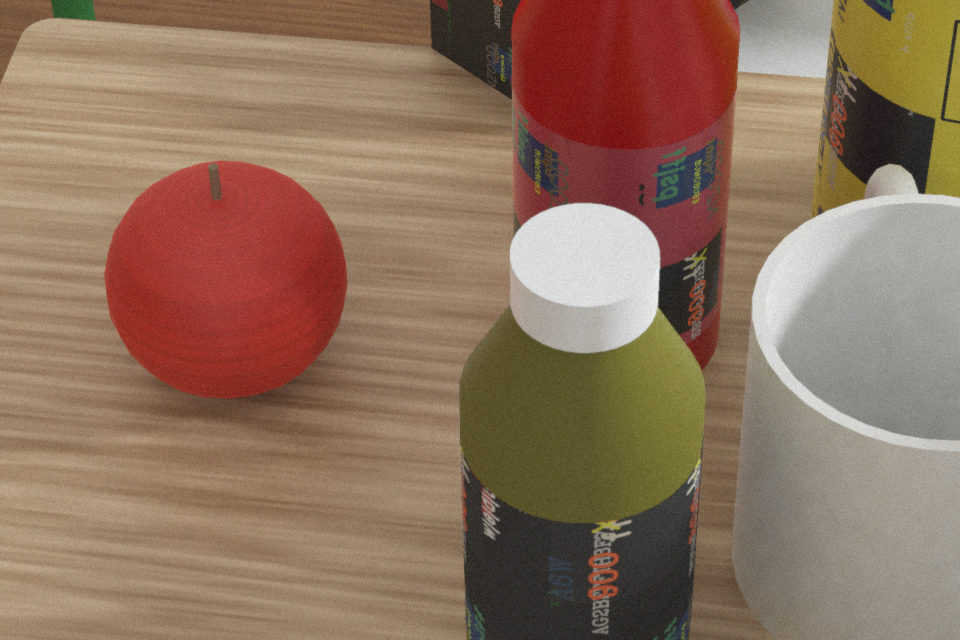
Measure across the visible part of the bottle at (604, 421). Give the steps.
True size ≈ 5.1 cm
Edges: (460, 421), (703, 421)
Size in the image = 703 − 460 = 243 px
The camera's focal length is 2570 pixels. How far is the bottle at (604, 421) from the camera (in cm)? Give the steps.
Depth = focal length × true size / size in the image = 2570 × 5.1 / 243 = 53.9 cm
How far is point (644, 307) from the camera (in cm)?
51.1
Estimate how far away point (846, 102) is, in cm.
64.8
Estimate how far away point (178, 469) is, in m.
0.65
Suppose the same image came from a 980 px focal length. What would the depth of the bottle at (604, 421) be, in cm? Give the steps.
Depth = focal length × true size / size in the image = 980 × 5.1 / 243 = 20.6 cm
